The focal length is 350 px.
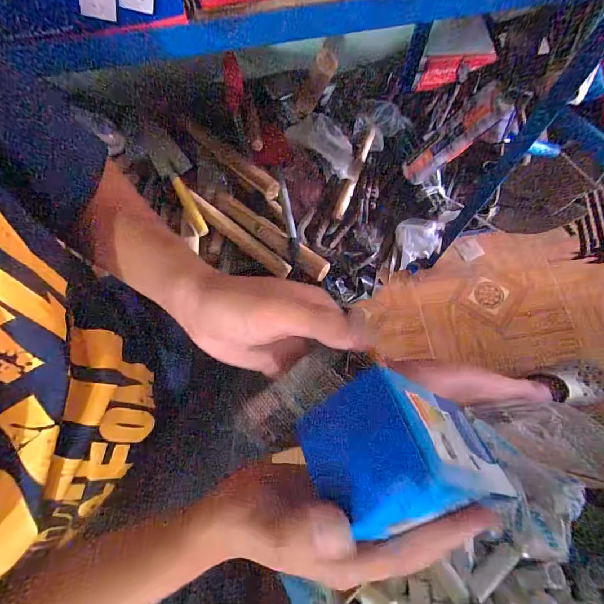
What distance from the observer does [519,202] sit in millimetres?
843

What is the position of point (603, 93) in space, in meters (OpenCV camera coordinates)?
(0.570, -0.394, 0.670)

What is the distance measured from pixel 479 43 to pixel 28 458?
48.33 inches

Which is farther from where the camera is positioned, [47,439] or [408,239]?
[408,239]

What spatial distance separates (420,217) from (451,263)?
11.69 inches

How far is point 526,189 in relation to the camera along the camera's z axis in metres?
0.83

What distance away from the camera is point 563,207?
0.84 m

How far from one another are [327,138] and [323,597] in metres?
0.96

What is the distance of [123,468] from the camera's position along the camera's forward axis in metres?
0.31

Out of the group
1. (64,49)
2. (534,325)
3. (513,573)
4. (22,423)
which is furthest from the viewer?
(534,325)

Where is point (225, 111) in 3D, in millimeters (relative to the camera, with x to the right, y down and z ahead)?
(-167, -415, 771)

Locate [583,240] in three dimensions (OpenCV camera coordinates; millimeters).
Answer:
(699, -153, 880)

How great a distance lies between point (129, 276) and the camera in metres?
0.26

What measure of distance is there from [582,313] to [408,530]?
1099mm

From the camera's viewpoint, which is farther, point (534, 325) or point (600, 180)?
point (534, 325)

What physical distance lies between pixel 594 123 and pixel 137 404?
971mm

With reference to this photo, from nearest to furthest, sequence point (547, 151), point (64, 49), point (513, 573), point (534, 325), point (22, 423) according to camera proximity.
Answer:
point (22, 423) → point (64, 49) → point (513, 573) → point (547, 151) → point (534, 325)

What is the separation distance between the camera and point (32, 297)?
20.6cm

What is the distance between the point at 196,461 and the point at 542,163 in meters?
0.92

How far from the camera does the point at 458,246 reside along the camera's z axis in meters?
1.02

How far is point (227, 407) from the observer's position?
0.32 meters

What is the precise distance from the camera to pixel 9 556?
0.802 feet

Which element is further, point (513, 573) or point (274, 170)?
point (274, 170)
